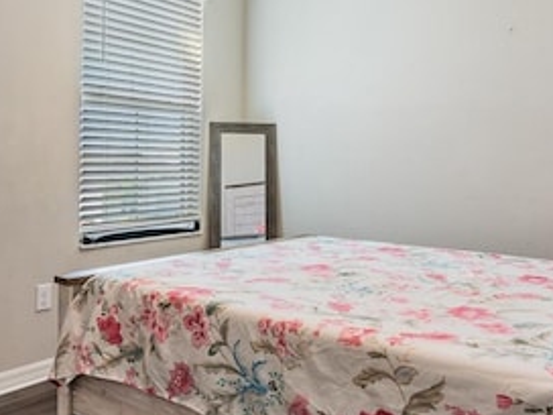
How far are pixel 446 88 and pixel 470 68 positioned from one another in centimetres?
16

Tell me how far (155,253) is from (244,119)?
1.14 metres

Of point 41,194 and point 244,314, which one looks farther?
point 41,194

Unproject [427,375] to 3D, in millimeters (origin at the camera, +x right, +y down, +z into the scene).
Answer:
(308, 340, 1233)

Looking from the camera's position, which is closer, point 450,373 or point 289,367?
point 450,373

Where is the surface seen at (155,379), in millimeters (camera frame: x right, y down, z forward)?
(-355, 492, 1703)

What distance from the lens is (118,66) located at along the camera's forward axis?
10.2 ft

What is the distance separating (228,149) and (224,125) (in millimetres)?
159

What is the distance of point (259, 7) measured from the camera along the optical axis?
3806mm

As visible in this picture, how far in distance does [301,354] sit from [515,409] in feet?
1.57

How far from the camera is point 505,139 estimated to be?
9.62 ft

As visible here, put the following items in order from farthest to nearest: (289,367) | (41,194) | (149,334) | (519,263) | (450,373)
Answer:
(41,194) > (519,263) > (149,334) > (289,367) > (450,373)

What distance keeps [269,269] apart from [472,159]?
148cm

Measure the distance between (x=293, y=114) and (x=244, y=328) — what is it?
7.76ft

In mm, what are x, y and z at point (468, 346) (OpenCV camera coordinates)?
(404, 291, 1274)

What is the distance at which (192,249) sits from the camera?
12.0 feet

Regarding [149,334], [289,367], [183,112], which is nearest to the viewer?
[289,367]

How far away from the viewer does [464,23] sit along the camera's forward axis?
3003 mm

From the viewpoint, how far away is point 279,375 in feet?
4.75

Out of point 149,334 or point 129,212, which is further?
point 129,212

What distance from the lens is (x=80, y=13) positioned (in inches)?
112

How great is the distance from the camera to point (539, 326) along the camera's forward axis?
144 centimetres

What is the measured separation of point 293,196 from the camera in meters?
3.74
